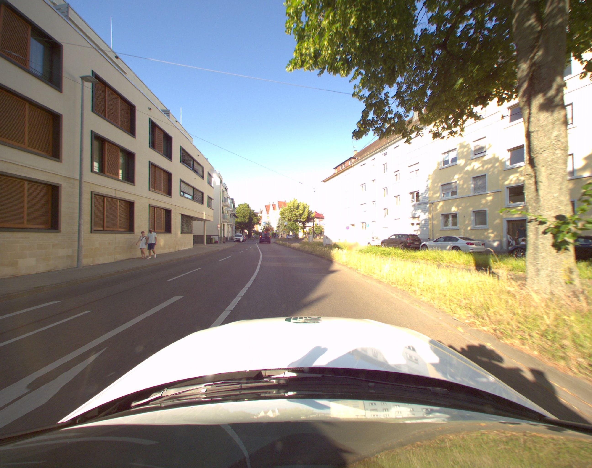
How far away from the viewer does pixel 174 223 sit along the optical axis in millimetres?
18993

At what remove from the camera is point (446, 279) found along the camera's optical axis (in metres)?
6.00

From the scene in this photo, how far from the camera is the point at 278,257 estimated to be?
14914 millimetres

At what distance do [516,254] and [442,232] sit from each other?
9741mm

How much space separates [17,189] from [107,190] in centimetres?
379

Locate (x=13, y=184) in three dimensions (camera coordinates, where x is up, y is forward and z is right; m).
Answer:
(1.76, 8.14, -10.54)

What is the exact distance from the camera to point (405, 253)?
13750 mm

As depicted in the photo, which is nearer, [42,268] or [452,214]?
[42,268]

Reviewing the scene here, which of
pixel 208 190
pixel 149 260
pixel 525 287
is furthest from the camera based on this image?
pixel 208 190

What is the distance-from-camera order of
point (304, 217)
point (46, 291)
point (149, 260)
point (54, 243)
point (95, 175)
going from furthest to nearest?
1. point (304, 217)
2. point (149, 260)
3. point (95, 175)
4. point (54, 243)
5. point (46, 291)

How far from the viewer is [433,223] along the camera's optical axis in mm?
22814

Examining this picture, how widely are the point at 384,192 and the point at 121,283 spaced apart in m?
30.3

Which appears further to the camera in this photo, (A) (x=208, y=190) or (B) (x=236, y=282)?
(A) (x=208, y=190)

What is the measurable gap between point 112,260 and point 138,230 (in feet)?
8.66

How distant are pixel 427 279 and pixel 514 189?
64.2ft

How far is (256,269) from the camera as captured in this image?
10010mm

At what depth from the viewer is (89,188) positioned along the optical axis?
11.0m

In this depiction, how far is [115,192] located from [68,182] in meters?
2.65

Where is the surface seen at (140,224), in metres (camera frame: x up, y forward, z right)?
(0.53, 14.69, -10.57)

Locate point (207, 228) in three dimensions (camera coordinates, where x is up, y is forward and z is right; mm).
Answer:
(699, 36619, -15357)

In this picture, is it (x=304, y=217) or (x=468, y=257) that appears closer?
(x=468, y=257)

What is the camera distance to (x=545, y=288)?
12.6 ft

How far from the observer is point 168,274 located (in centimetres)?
935
